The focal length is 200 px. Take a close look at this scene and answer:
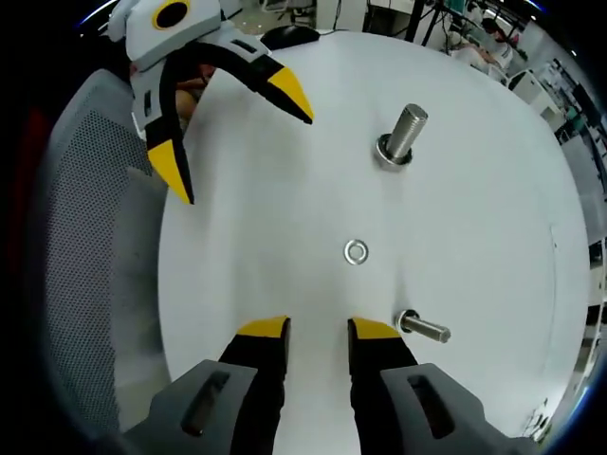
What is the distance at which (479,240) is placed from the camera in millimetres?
152

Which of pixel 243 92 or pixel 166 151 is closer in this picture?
pixel 166 151

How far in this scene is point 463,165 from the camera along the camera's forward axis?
0.563ft

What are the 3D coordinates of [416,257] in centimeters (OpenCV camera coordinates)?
(8.9, 2.1, 15.0)

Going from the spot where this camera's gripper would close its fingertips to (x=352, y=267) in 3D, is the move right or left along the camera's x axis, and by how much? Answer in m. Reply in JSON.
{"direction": "right", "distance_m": 0.028}

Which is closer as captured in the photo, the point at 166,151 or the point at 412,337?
the point at 166,151

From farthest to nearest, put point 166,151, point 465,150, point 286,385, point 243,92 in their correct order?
point 243,92 → point 465,150 → point 286,385 → point 166,151

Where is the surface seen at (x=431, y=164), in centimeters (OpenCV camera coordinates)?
(12.4, -7.0, 17.1)

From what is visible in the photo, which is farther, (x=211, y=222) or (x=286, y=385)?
(x=211, y=222)

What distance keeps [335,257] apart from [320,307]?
0.131 ft

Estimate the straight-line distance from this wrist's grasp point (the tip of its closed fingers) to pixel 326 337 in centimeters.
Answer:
2.4

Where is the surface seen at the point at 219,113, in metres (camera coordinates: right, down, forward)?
(-0.108, -0.142, 0.192)

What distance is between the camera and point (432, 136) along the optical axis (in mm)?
180

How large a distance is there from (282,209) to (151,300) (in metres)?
0.16

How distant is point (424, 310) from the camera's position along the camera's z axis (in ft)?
0.46

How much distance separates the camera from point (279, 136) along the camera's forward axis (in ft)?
0.59

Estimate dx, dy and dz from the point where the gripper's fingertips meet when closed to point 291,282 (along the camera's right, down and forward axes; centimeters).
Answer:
(-1.8, -2.4, 2.3)

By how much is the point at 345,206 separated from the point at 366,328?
10.1 cm

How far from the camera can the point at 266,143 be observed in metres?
0.18

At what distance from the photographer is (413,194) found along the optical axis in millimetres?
163

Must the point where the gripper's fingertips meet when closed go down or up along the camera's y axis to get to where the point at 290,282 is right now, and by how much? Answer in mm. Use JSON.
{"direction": "up", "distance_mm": 23}

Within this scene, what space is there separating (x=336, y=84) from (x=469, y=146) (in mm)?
189

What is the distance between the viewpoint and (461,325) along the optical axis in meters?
0.13

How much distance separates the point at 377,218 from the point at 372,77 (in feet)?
0.69

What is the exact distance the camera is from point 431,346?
0.431ft

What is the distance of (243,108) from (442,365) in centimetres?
34.0

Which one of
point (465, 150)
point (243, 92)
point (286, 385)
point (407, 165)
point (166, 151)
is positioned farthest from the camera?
point (243, 92)
